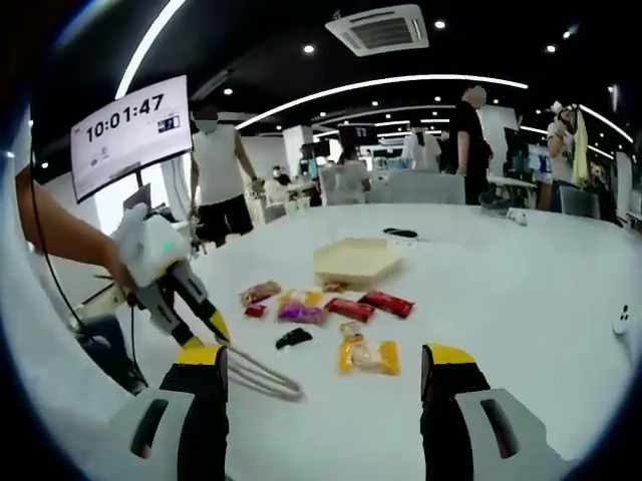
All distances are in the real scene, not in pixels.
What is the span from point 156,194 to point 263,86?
3168 millimetres

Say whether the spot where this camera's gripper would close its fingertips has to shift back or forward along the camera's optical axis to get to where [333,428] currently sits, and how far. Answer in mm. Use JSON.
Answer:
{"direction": "forward", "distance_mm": 28}

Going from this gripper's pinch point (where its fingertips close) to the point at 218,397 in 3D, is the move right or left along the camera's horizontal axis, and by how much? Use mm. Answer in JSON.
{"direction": "left", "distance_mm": 52}

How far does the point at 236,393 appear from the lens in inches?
7.99

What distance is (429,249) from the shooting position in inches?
20.17

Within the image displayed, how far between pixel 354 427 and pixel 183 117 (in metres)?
0.985

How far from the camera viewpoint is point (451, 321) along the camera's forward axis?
26.5 cm

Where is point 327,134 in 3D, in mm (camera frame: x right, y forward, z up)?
(70, 5713, 3420)

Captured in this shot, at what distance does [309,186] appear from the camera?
13.202 feet

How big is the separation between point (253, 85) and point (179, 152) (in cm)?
366.4

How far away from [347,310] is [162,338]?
370mm

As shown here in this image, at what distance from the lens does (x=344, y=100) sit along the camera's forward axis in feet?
14.583

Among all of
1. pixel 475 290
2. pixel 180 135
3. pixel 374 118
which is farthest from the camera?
pixel 374 118

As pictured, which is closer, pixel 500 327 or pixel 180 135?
pixel 500 327

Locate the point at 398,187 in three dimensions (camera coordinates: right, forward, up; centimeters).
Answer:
(42.1, 113.0, 34.8)

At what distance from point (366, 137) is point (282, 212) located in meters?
2.127

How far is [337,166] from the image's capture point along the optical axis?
228.8 cm

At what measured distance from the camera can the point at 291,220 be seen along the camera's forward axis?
3.490 feet

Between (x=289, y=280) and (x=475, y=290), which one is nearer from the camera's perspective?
(x=475, y=290)

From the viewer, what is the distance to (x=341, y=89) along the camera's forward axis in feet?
11.262

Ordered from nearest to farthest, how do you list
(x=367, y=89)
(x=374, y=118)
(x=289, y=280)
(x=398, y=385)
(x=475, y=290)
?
(x=398, y=385)
(x=475, y=290)
(x=289, y=280)
(x=367, y=89)
(x=374, y=118)

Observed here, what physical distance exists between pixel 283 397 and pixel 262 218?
160.73 inches

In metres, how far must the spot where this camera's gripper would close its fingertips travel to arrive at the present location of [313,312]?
0.208

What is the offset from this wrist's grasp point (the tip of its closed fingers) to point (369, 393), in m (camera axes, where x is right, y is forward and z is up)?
(0.038, 0.064, -0.106)

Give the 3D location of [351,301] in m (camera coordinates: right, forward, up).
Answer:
(0.045, 0.349, -0.089)

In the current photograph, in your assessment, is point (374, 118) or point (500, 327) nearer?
point (500, 327)

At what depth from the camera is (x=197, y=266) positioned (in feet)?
2.142
